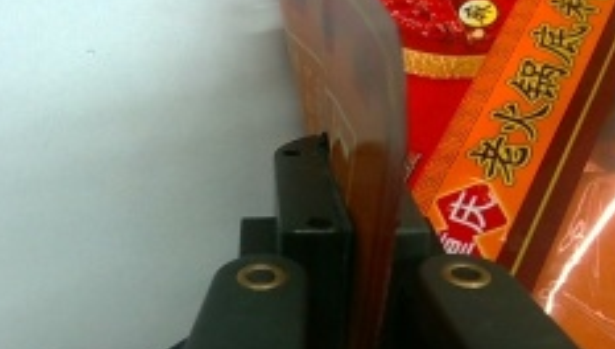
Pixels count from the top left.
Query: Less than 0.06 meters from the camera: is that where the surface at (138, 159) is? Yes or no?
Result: no
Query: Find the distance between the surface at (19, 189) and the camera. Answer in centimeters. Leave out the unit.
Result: 9.7
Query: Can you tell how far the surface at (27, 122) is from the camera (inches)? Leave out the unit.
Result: 4.1
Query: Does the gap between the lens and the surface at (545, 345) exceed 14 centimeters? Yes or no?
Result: no
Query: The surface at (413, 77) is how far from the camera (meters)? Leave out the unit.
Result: 0.120
